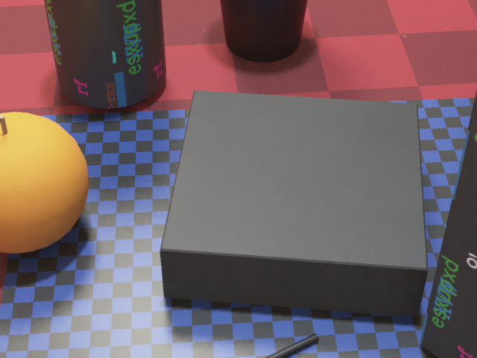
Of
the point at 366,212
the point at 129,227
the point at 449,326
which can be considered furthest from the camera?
the point at 129,227

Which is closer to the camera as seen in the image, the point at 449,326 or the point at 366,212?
the point at 449,326

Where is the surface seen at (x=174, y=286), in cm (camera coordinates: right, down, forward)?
(-3.1, 5.2, 45.0)

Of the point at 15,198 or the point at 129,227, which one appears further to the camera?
the point at 129,227

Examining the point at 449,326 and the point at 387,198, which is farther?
the point at 387,198

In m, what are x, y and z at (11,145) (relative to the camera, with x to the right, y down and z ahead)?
(-0.108, -0.016, 0.441)

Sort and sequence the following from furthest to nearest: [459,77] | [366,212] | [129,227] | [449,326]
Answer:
[459,77], [129,227], [366,212], [449,326]

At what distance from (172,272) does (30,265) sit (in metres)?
0.08

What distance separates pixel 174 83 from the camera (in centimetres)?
58.4

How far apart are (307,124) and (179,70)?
128mm

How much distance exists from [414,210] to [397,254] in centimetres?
3.1

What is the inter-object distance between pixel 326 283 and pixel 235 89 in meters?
0.18

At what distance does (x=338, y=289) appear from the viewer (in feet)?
1.44

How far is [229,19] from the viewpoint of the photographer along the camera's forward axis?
0.58 m

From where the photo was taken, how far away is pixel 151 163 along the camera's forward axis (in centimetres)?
52.8

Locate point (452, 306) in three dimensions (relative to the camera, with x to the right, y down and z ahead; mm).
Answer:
(94, 55, 404)

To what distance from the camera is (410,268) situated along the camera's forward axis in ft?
1.39

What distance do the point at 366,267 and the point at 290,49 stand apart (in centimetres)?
21.4

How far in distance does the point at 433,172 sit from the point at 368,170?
0.07 m

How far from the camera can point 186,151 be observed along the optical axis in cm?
48.2

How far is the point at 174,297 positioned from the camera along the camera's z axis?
456mm

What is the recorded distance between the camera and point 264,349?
436 mm

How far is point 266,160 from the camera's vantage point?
47.7 centimetres
